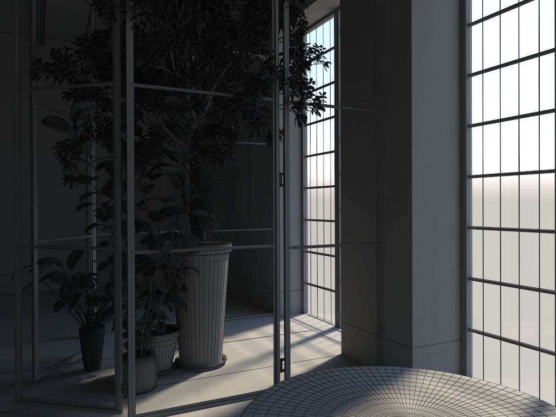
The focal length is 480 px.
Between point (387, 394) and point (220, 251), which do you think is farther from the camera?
point (220, 251)

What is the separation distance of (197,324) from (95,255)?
1.26 meters

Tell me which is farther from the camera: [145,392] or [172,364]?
[172,364]

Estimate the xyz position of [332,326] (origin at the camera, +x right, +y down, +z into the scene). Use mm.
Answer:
(644, 1407, 5736)

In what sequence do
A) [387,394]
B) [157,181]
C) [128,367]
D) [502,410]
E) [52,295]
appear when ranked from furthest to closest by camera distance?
[157,181]
[52,295]
[128,367]
[387,394]
[502,410]

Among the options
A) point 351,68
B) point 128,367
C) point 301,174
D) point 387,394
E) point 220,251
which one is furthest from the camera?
point 301,174

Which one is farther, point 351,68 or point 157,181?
point 157,181

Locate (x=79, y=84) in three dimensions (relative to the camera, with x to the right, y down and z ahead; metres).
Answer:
(-1.34, -0.83, 3.25)

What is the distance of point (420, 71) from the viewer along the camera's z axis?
3.83 meters

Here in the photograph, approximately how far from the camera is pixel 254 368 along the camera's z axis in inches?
168

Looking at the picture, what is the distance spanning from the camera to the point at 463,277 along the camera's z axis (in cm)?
401

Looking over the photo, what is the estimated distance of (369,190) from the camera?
4.28 metres

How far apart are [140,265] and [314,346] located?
2.01 metres

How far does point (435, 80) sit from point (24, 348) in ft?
15.4

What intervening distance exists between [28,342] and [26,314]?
61.1 inches

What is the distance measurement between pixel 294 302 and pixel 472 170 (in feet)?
10.6

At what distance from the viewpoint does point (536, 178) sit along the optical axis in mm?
3462

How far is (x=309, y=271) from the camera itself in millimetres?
6351

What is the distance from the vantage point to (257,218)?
6.96m

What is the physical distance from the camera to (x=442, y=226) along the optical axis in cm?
394

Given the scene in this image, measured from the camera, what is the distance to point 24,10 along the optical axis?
707 cm

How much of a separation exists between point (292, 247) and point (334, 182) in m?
2.23

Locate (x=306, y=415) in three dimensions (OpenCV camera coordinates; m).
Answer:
(0.15, 1.06, 2.46)
